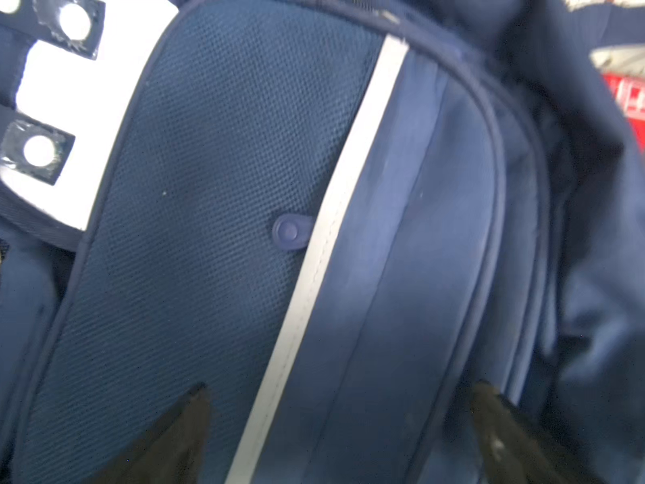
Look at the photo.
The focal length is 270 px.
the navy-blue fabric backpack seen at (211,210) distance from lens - 11.2 cm
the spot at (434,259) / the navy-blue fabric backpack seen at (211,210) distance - 8.7 cm
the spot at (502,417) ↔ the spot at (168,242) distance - 13.0 cm
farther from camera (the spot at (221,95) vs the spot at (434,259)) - the spot at (221,95)
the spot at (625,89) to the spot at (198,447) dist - 24.1 cm
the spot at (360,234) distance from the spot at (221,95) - 7.8 cm
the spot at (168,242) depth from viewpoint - 11.6 cm
